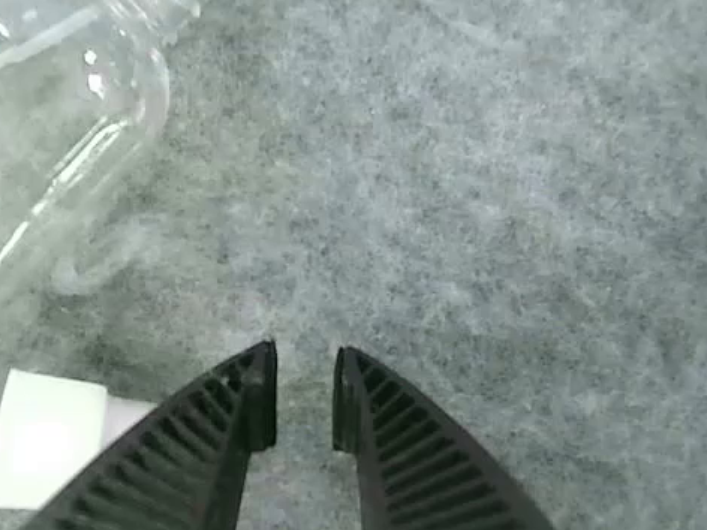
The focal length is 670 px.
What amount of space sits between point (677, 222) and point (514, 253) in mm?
34

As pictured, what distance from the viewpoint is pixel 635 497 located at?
137 mm

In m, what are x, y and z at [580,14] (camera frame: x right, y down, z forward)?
(0.049, -0.055, 0.149)

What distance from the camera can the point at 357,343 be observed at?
142 mm

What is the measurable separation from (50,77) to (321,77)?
0.196ft

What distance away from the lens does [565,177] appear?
0.145 metres

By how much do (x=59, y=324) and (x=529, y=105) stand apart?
0.112 m

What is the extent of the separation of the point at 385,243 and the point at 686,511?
8.0 cm

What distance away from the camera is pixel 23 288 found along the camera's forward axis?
0.146m

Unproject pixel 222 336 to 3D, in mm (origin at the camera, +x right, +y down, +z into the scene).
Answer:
(-28, 15, 143)

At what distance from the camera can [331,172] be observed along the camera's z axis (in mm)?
146

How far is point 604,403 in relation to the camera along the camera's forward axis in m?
0.139

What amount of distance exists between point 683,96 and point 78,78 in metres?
0.131

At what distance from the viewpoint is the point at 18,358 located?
0.475ft

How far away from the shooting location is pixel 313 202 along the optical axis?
14.5 centimetres

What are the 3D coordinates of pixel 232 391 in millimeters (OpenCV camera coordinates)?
(-21, 22, 119)

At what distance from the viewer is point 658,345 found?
141 mm

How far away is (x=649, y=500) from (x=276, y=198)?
0.321ft
